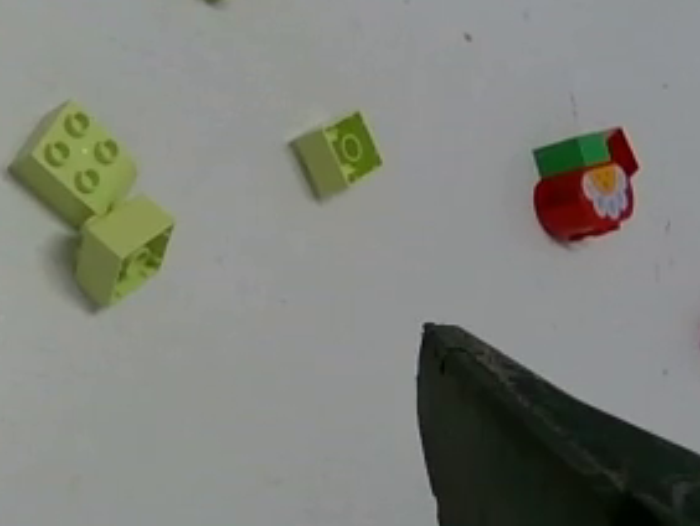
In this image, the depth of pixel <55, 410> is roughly 36.2 cm.
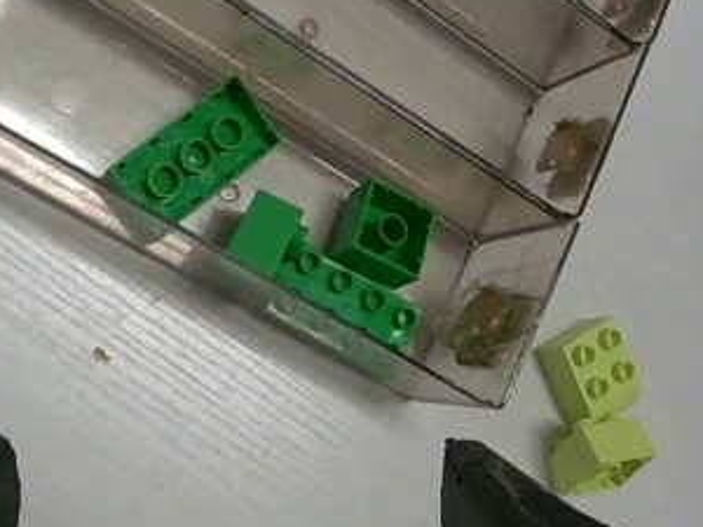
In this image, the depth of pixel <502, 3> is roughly 43.5 cm.
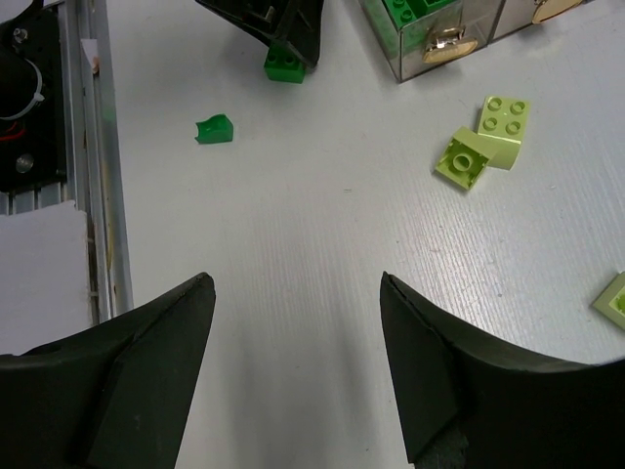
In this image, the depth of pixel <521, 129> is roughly 27.5 cm.
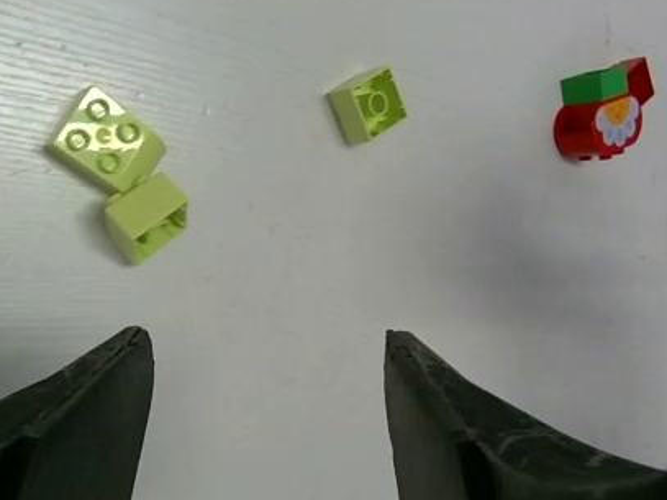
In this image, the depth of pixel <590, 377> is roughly 54.0 cm.
